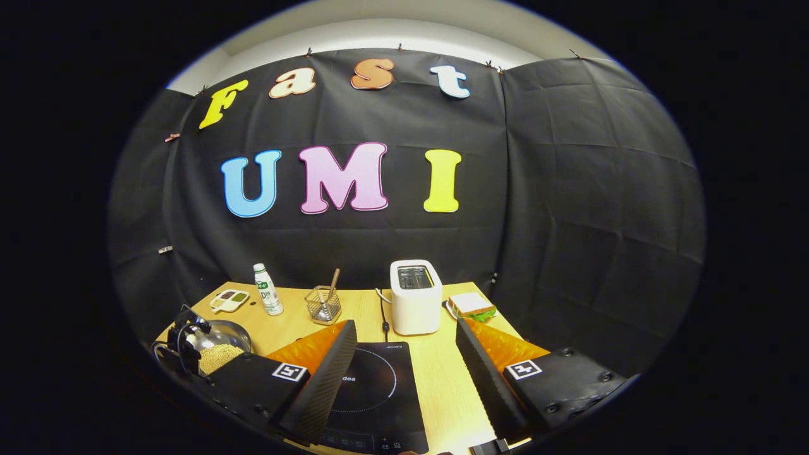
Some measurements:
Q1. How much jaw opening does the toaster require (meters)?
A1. 0.119 m

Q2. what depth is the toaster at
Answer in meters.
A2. 0.551 m

